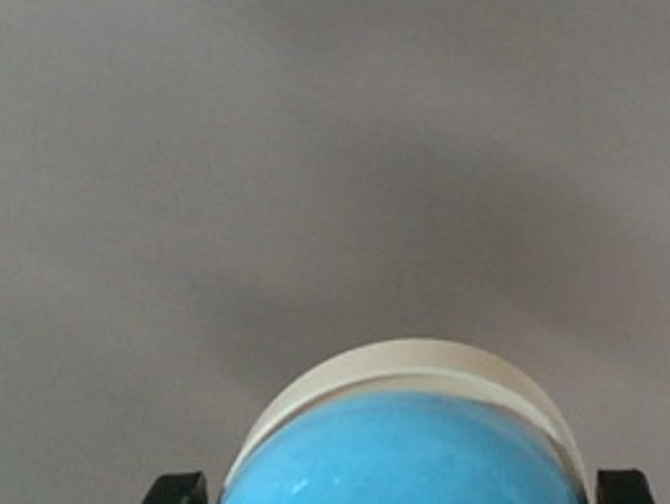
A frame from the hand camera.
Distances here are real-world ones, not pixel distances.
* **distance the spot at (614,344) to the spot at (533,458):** 0.097 m
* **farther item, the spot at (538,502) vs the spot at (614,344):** the spot at (614,344)
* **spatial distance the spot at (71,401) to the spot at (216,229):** 0.066 m
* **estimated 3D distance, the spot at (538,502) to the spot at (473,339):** 0.107 m
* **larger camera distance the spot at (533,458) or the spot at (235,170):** the spot at (235,170)
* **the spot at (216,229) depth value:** 0.258 m
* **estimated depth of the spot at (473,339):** 0.239 m
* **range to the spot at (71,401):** 0.284 m
